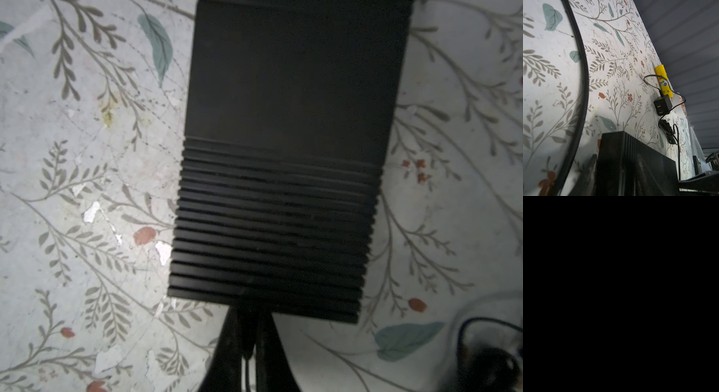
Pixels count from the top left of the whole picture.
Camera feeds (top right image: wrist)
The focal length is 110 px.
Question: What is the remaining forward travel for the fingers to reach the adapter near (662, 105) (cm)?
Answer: 15.2 centimeters.

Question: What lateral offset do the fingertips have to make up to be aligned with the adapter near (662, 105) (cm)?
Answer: Right: 10.8 centimeters.

